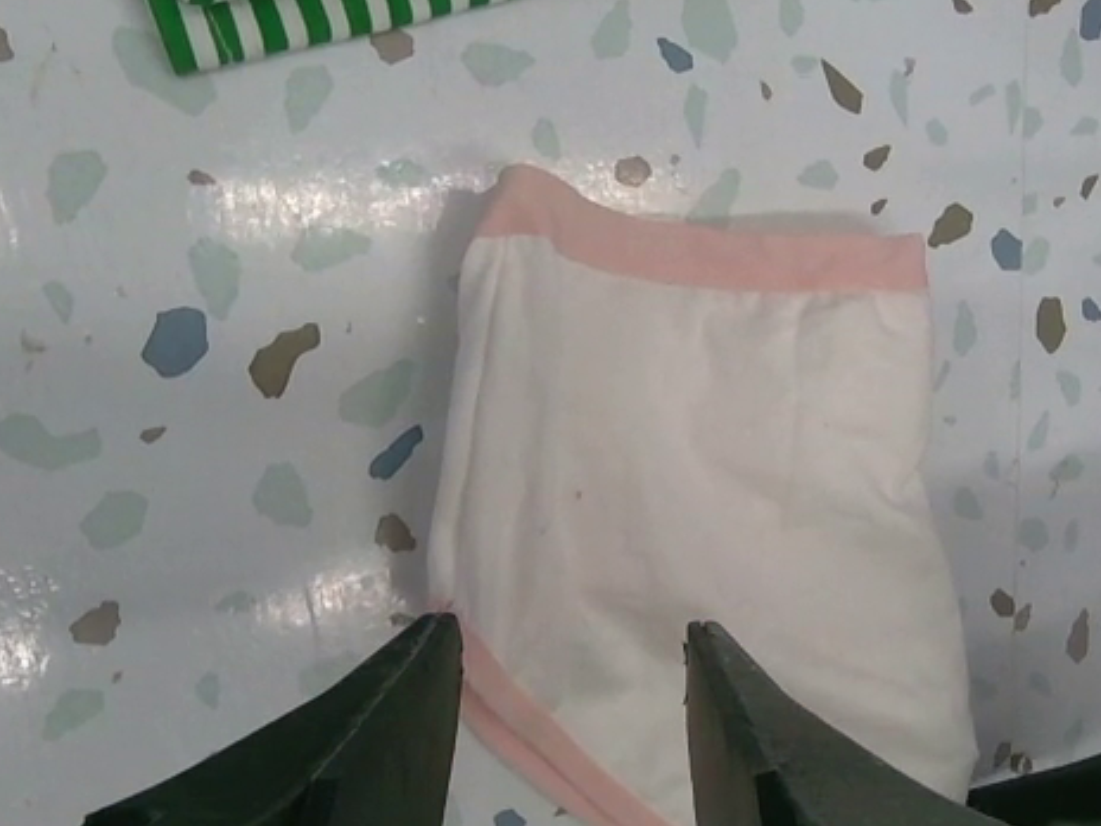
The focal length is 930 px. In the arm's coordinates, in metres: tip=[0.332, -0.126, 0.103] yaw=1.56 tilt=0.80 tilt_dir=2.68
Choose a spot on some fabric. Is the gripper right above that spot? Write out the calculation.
Fabric: at (689, 409)
Where the gripper would land: (448, 541)
Offset right in the image ≈ 0.064 m
Offset up in the image ≈ 0.031 m
Image right, in the arm's axes = (cos(yaw), sin(yaw)) = (cos(1.56), sin(1.56)) = (0.011, 1.000)
Image up, in the arm's axes = (-sin(yaw), cos(yaw)) = (-1.000, 0.011)
Move = offset right * image right + offset up * image up = 0.064 * (0.011, 1.000) + 0.031 * (-1.000, 0.011) = (-0.030, 0.064) m
New position = tip + move = (0.332, -0.126) + (-0.030, 0.064) = (0.302, -0.062) m
Distance to move = sqrt((-0.030)^2 + 0.064^2) = 0.071 m
Lined up (within 0.02 m)? 0.071 >= 0.02, so no
